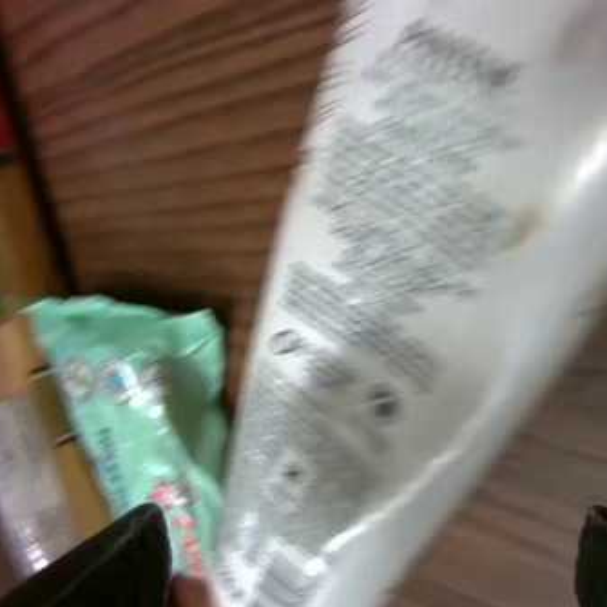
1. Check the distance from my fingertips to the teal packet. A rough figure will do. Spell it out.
Eleven centimetres
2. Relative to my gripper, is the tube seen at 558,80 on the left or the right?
Right
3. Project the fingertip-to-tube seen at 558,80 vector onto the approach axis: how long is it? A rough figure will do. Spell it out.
Three centimetres
